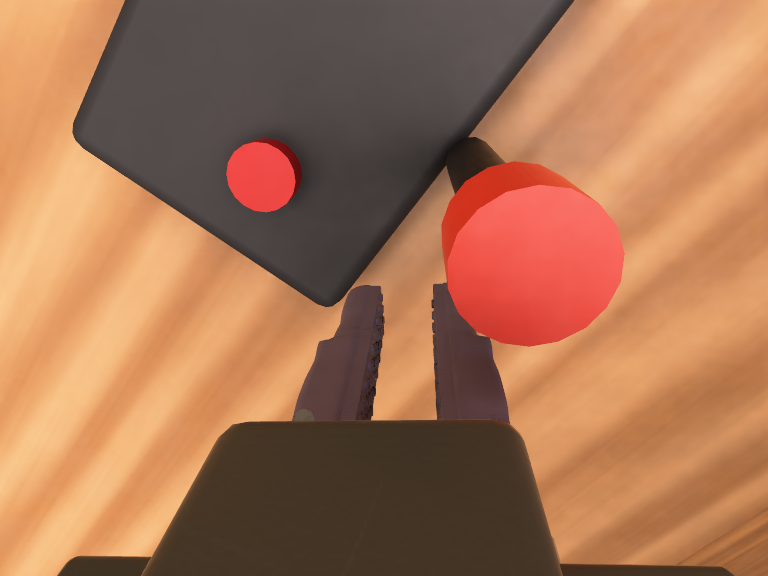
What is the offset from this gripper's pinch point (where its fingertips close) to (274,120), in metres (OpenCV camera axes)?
(-0.050, -0.070, 0.016)

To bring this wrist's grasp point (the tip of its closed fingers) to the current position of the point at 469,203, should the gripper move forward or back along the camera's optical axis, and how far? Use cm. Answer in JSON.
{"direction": "back", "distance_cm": 8.1}

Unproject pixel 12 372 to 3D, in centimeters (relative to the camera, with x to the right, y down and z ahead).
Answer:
(-22.1, 5.0, 29.2)

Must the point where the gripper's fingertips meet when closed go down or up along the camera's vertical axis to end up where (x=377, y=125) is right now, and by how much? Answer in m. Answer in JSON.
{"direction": "up", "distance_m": 0.067}

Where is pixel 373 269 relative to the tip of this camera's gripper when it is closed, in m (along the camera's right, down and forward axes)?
(-0.014, -0.016, 0.081)

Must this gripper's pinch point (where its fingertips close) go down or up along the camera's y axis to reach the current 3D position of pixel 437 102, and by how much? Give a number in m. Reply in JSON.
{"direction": "up", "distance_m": 0.074}

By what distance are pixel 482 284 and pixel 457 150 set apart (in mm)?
96

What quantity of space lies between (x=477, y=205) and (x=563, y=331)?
0.028 metres

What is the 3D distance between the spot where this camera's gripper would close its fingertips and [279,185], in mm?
67

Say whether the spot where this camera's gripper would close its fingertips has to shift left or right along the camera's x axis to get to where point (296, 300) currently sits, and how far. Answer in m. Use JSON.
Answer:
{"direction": "left", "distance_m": 0.055}

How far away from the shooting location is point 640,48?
0.664 ft

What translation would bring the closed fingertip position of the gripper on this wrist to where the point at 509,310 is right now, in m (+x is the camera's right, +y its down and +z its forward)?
(0.014, -0.002, -0.080)

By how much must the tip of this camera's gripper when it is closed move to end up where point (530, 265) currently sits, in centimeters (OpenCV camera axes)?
(1.7, -1.0, -8.4)

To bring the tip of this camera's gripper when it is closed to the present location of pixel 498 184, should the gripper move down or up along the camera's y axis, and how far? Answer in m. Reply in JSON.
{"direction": "up", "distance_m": 0.024}

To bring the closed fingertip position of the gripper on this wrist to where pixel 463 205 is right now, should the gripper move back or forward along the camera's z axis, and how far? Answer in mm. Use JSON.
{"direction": "back", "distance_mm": 78}

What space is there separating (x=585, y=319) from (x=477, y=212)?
0.028 m

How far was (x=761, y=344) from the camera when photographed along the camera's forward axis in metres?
0.253

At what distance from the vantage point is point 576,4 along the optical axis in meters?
0.197

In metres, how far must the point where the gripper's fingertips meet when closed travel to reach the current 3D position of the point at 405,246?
0.080

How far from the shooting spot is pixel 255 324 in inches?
10.53
